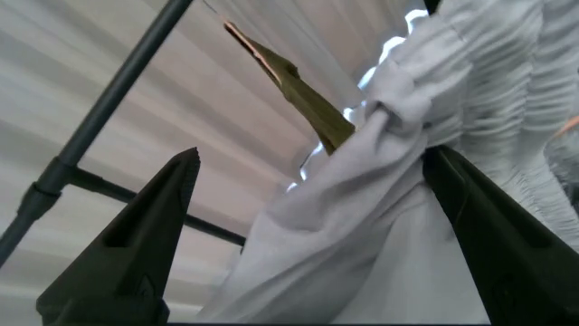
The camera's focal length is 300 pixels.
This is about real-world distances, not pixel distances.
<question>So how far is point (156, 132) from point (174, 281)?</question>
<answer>76.5 cm</answer>
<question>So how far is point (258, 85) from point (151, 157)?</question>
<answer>54.0 cm</answer>
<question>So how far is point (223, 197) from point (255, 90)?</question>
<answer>54.0 cm</answer>
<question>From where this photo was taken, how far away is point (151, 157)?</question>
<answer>116.0 cm</answer>
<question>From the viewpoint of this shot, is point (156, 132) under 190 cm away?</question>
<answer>yep</answer>
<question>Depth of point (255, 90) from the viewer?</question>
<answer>130.8 cm</answer>
